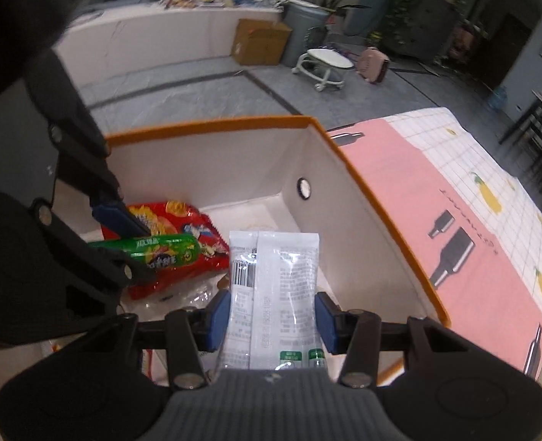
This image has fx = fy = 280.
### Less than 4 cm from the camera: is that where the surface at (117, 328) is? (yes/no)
no

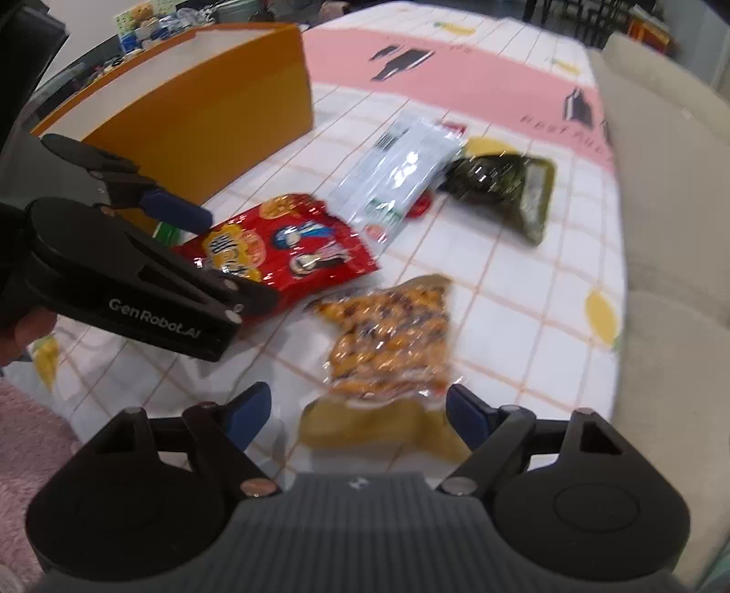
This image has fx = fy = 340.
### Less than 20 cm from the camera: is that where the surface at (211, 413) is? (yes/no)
yes

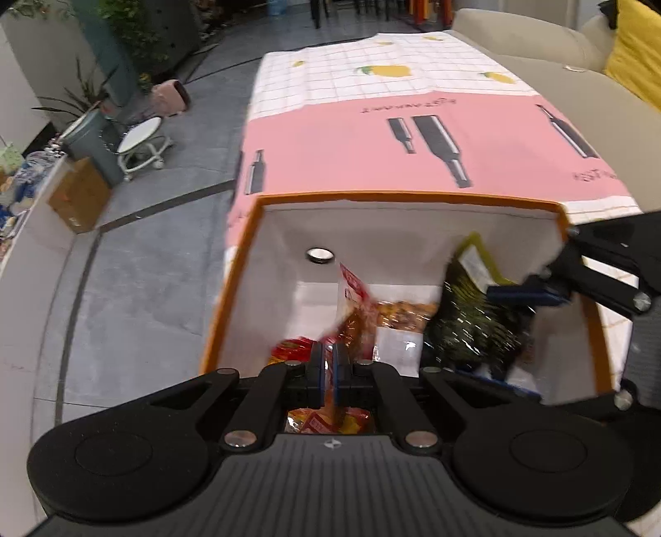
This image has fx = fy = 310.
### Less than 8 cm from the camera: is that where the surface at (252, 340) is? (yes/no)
no

